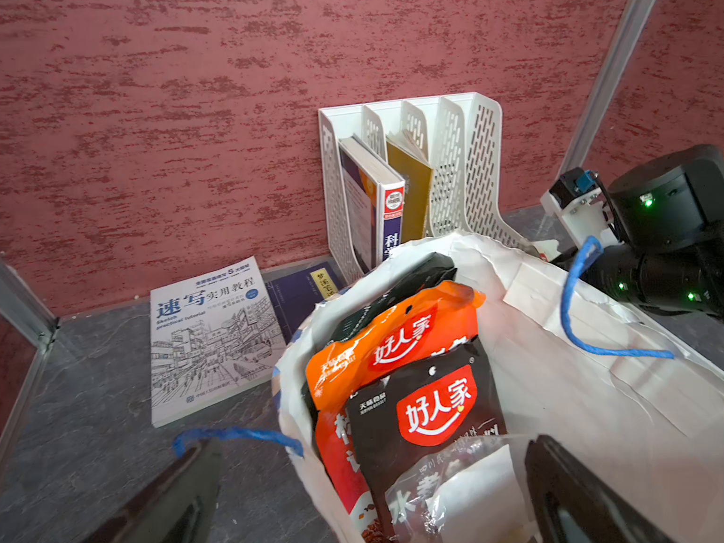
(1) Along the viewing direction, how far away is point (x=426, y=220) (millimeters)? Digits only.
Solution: 528
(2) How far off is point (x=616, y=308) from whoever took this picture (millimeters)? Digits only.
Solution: 226
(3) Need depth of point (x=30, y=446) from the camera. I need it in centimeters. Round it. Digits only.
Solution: 42
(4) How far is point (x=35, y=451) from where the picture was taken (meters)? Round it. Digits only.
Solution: 0.41
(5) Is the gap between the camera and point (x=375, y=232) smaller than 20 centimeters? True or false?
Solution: False.
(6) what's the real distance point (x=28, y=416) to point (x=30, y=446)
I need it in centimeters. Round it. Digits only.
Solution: 5
